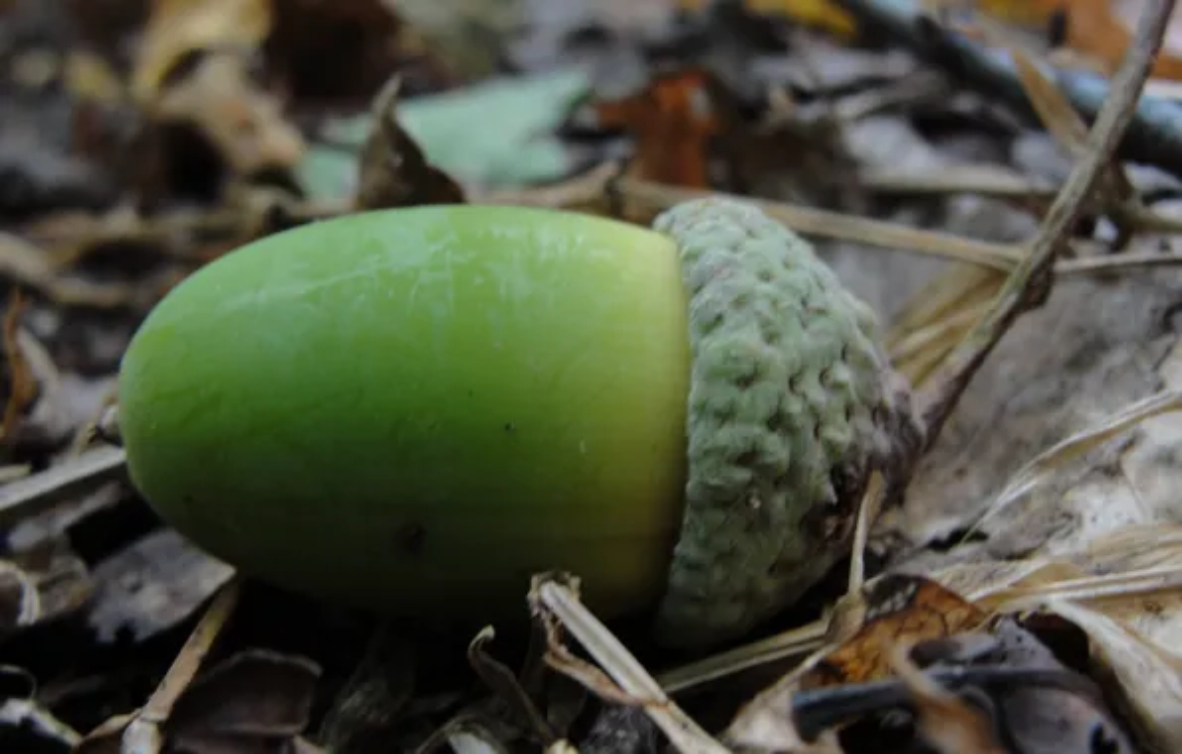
> How far is the bumpy acorn cap seen at 772,421 from me, looking through this camera?
[A] 65 millimeters
[B] 132 millimeters
[C] 266 millimeters
[D] 32 millimeters
[A] 65 millimeters
> Is it more than 80 millimeters from the camera to the acorn seen at 518,413?
[A] Yes
[B] No
[B] No
> What's the camera depth reading for the spot at pixel 744,612?
[A] 147 millimeters
[B] 67 millimeters
[B] 67 millimeters
> What's the length of the vector from the bumpy acorn cap seen at 772,421 to the acorn seen at 518,413 (mm)? Roughly is fine.
10 millimeters
> what is distance of the spot at pixel 203,338 to the camera
[A] 262 millimeters
[B] 132 millimeters
[C] 67 millimeters
[C] 67 millimeters
